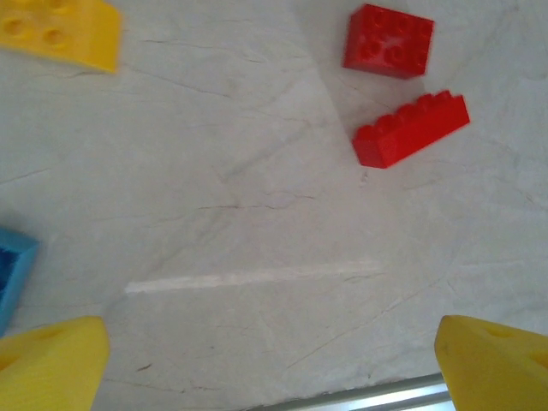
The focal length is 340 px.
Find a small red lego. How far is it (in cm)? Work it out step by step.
Pixel: (389, 42)
Edge pixels: (348, 34), (428, 49)
Span in the image = √((428 − 348)² + (49 − 34)²) = 81 px
Actual span ≈ 4.9 cm
Distance from the camera = focal length × actual span ÷ span in the image = 340 × 4.9 ÷ 81 = 20.6 cm
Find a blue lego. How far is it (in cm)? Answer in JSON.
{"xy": [18, 247], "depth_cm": 17.1}
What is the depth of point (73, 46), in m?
0.162
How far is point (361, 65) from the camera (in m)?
0.202
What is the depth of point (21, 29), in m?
0.155
